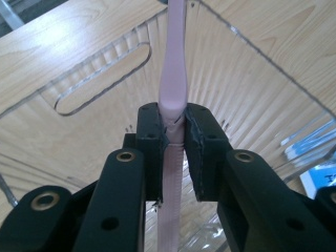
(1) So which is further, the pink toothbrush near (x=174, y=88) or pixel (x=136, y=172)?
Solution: pink toothbrush near (x=174, y=88)
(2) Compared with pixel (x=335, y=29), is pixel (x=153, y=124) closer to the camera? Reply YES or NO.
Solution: YES.
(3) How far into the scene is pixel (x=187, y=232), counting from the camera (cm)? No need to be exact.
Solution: 17
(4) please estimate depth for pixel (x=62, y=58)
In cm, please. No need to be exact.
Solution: 24
